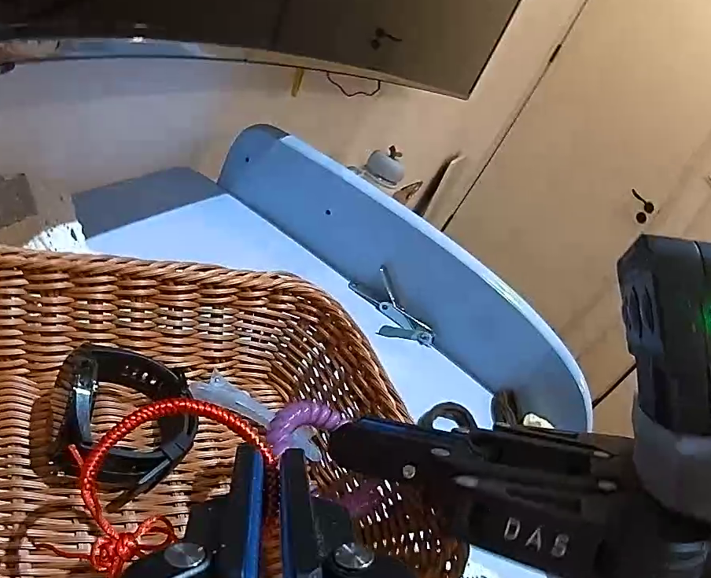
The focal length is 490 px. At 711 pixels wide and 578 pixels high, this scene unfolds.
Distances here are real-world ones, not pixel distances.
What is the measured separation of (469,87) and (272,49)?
0.659 m

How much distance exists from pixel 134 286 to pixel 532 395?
13.36 inches

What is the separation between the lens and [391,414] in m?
0.231

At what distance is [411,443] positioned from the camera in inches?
6.73

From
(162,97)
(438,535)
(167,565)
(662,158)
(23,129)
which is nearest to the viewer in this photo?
(167,565)

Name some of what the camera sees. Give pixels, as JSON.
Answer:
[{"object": "red cord bracelet", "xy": [138, 435]}]

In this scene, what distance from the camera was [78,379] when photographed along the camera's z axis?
0.156 meters

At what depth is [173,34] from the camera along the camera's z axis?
192mm

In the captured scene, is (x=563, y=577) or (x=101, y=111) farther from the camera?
(x=101, y=111)

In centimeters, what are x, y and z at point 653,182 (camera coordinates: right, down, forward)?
(142.3, -52.6, 193.1)

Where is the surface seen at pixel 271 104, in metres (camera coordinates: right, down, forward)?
(-0.089, -0.213, 0.519)

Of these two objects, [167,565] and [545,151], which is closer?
[167,565]

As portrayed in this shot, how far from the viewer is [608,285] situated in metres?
2.190

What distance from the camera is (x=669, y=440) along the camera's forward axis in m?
0.112

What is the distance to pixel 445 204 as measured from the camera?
2297 millimetres

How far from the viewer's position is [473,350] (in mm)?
418

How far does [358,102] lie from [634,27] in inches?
74.71

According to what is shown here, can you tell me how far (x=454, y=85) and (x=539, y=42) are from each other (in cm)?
145.1
